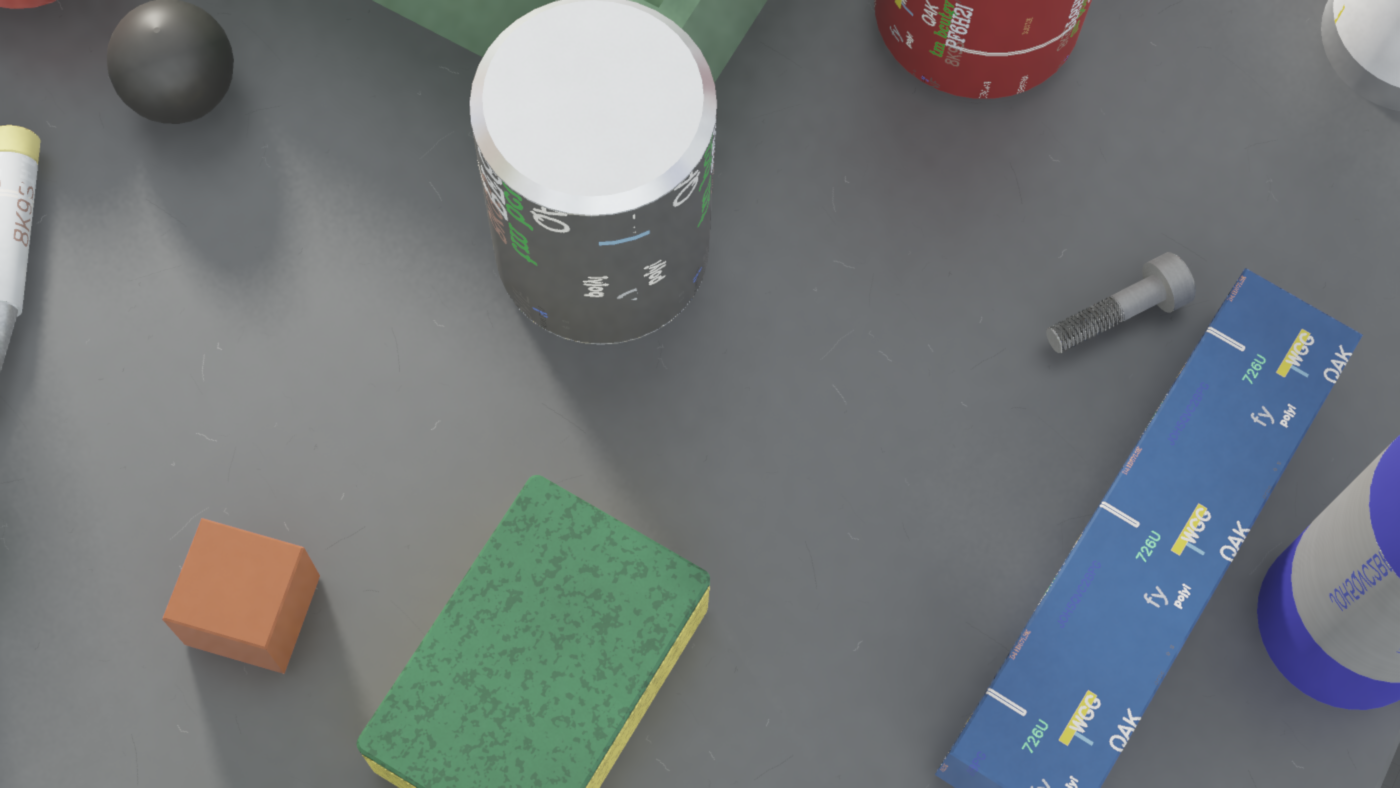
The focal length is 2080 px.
The bolt at [1154, 289] is at a depth of 707 mm.
The distance separating the bolt at [1154, 289] and the can at [597, 166] is roughly 210 mm.
The distance from the camera to the point at [1042, 630] comes out to 641 mm.
The camera is separated from the box at [1155, 547] by 651 mm.
The z-distance from the camera to the sponge at [539, 654] is 635 mm.
The camera sees the can at [597, 166] at a depth of 613 mm.
Looking through the camera, the point at [1378, 60] is about 729 mm away.
